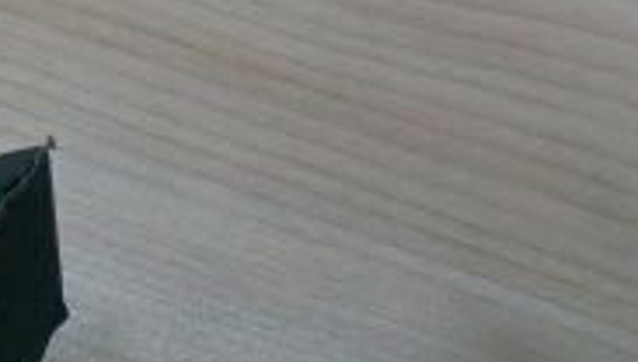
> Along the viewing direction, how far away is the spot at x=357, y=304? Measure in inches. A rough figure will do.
Estimated at 5 inches.
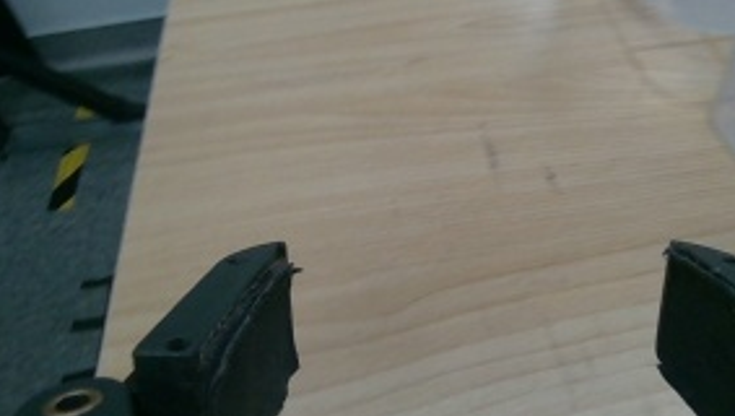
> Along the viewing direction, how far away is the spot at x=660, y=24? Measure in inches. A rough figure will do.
Estimated at 11 inches.
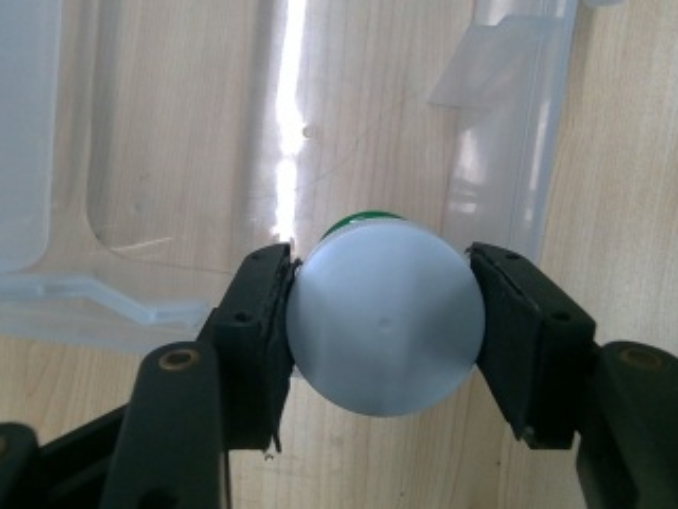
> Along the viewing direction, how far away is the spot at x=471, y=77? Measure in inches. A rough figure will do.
Estimated at 8 inches.
